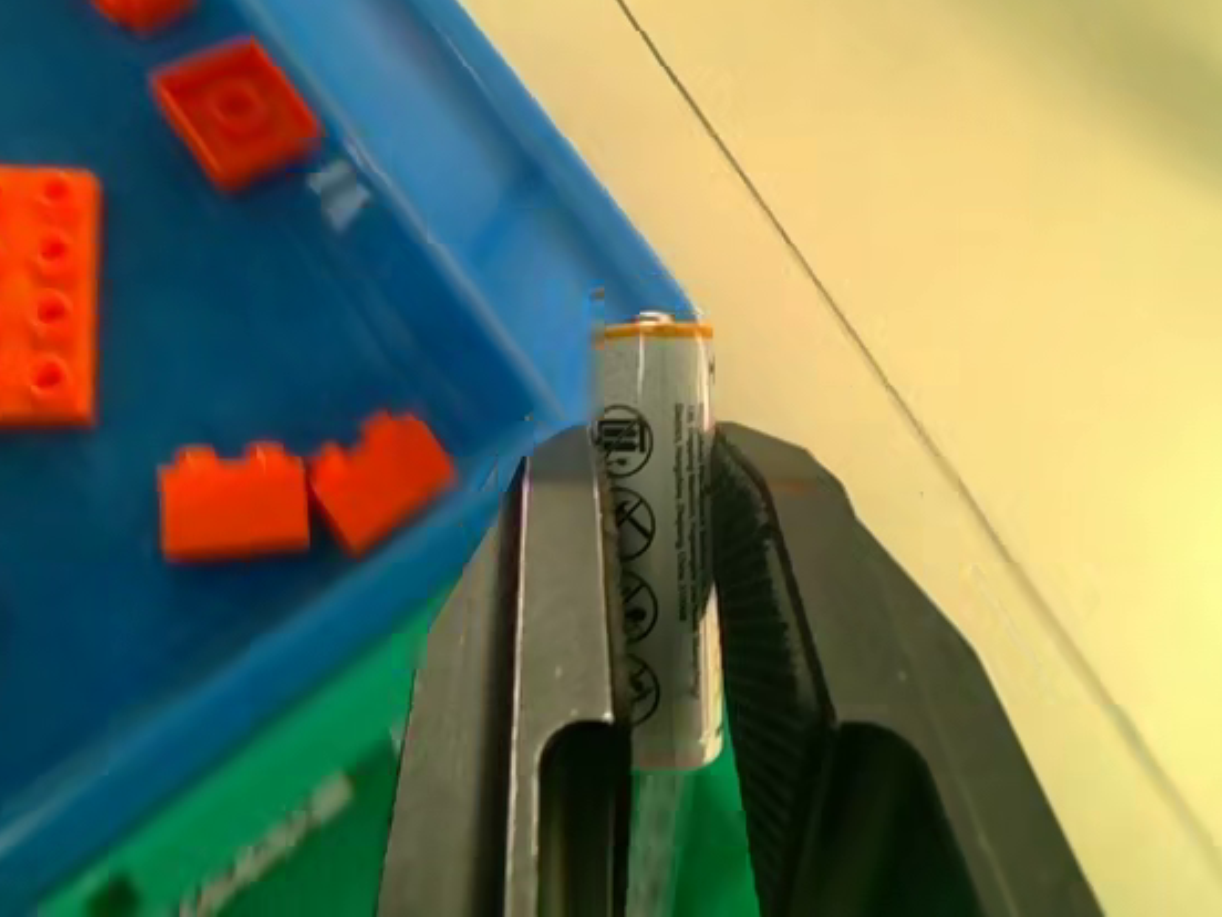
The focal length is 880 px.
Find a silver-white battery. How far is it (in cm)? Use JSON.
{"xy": [649, 539], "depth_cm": 9.4}
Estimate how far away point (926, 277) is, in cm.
29.1
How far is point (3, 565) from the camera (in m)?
0.178
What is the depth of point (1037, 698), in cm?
24.8
